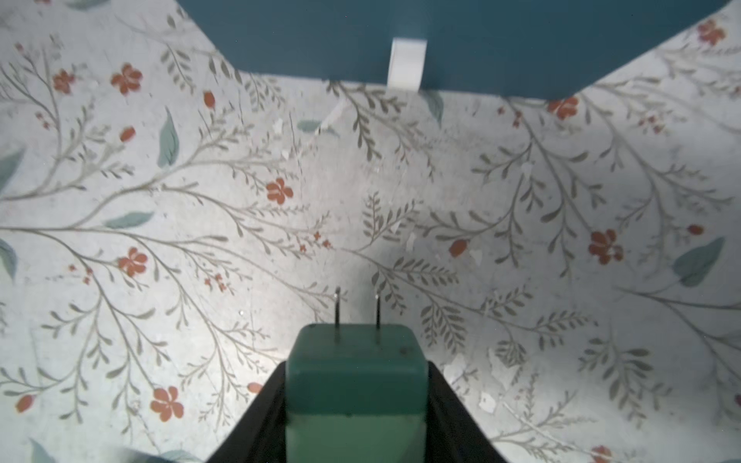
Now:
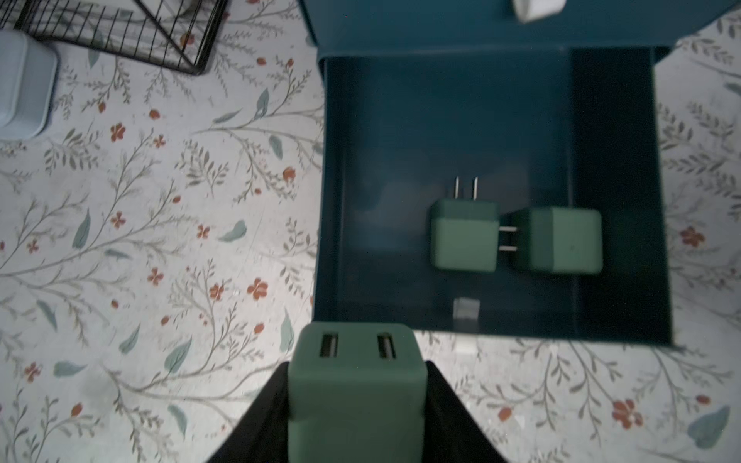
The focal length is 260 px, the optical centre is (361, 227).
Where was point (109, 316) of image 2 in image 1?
out of view
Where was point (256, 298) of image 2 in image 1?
[124, 92]
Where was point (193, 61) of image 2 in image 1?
out of view
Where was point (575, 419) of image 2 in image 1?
[543, 253]
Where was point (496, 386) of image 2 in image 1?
[449, 213]
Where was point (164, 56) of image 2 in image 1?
out of view
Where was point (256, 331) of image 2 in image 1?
[122, 138]
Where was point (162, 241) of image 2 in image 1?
out of view
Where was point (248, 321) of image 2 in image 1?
[111, 124]
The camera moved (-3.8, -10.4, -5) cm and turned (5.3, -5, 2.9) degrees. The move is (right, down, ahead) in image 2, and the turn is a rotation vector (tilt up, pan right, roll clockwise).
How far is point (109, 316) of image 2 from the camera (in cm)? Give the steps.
Same point in image 1: out of view, so can't triangulate
Depth by eye: about 22.3 cm
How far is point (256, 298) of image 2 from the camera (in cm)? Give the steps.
Same point in image 1: (124, 92)
Lens distortion: small, but non-square pixels can throw off triangulation
Depth by eye: about 21.2 cm
